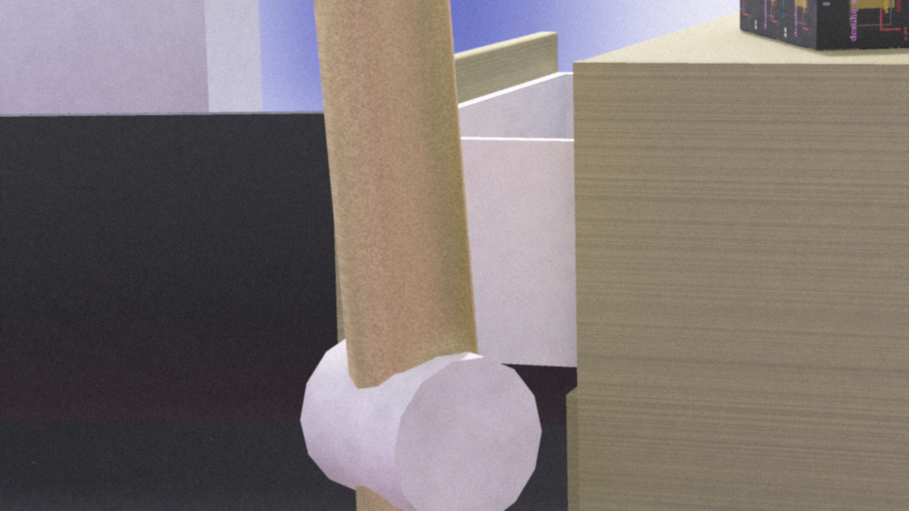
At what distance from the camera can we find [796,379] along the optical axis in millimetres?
1181

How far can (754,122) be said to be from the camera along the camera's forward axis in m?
1.166

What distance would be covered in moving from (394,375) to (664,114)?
0.198 metres

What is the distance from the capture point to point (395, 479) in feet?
3.605

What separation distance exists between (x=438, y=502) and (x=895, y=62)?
0.314m

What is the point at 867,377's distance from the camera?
1.169 m

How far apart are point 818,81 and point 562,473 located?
614mm

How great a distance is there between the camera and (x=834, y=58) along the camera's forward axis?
118.5 centimetres

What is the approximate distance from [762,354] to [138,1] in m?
2.795

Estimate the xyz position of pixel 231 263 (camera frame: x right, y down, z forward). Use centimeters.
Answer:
(-19.3, 0.7, 202.0)

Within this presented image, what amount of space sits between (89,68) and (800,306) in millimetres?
2841

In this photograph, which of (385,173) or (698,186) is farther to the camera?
(698,186)

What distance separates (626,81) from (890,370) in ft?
0.647

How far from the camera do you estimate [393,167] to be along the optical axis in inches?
43.08

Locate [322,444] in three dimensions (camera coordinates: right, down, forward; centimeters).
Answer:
(-6.5, 9.4, 115.5)

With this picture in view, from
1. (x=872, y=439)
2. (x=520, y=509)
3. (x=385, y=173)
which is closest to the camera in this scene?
(x=385, y=173)

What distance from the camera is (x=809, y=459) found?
1.186 m

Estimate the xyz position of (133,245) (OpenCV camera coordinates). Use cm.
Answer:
(-28.0, -0.8, 202.9)

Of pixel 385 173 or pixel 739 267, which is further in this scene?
pixel 739 267

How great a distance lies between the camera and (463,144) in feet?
4.070

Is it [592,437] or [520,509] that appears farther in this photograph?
[520,509]

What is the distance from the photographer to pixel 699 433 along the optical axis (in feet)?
3.946

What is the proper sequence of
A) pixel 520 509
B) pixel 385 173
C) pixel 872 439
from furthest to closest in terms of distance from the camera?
pixel 520 509
pixel 872 439
pixel 385 173
